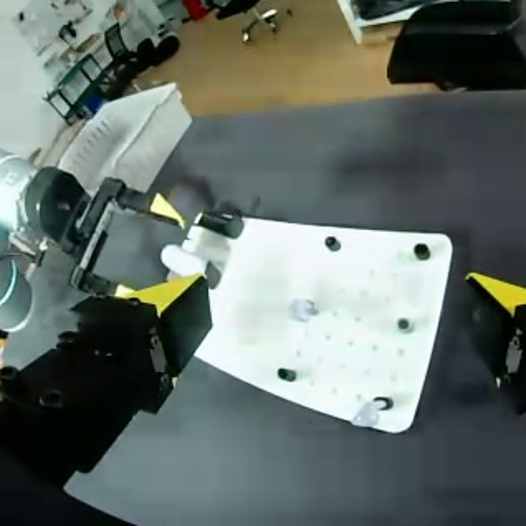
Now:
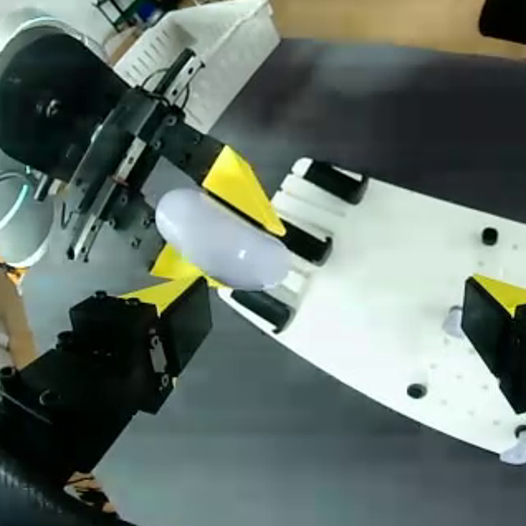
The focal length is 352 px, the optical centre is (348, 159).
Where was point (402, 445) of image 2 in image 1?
[288, 427]
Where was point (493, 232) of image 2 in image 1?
[335, 239]
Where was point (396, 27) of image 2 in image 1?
[323, 91]
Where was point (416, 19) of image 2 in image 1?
[341, 80]
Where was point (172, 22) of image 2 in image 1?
[108, 111]
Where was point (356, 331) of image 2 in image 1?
[242, 334]
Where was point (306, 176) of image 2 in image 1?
[201, 224]
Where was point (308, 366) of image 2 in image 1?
[213, 369]
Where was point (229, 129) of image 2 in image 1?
hidden
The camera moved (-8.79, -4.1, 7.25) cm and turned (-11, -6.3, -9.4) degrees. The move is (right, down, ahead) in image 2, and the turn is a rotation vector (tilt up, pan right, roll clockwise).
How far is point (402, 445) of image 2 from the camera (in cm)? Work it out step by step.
Same point in image 1: (288, 427)
Lens distortion: too large to triangulate
Depth ~ 17.8 cm
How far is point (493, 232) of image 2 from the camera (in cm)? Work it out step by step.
Same point in image 1: (335, 239)
Lens distortion: too large to triangulate
Depth ~ 23.1 cm
